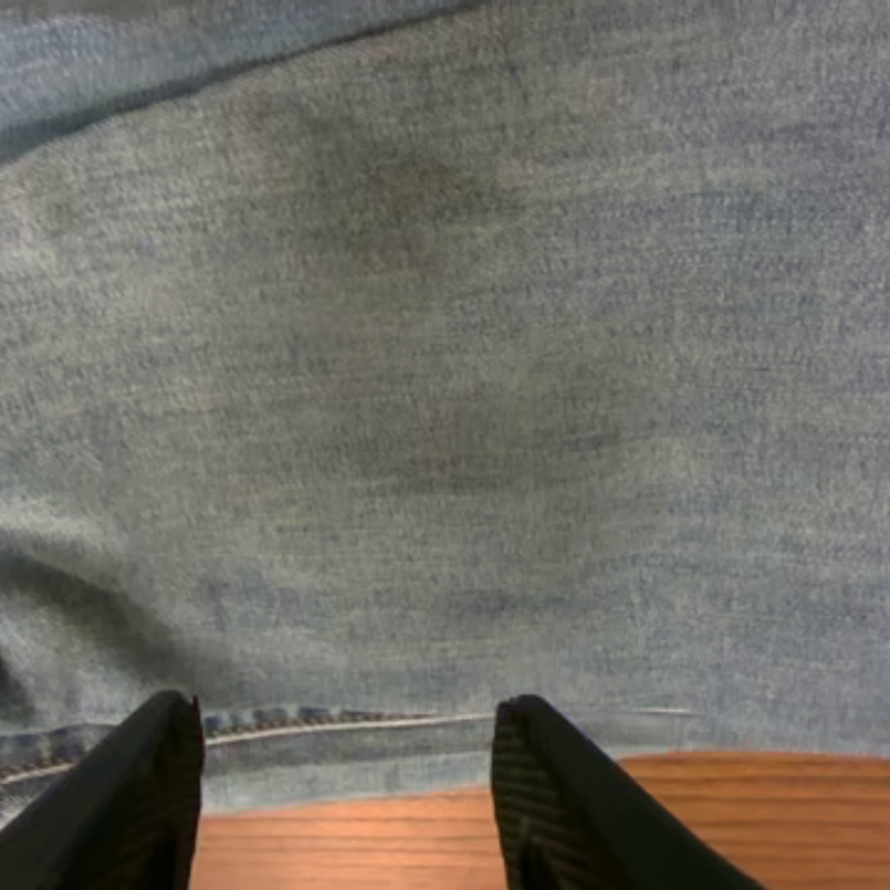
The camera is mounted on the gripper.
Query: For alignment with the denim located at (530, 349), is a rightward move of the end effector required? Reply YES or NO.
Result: YES.
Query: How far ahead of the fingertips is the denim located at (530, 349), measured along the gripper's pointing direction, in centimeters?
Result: ~9.7 cm.
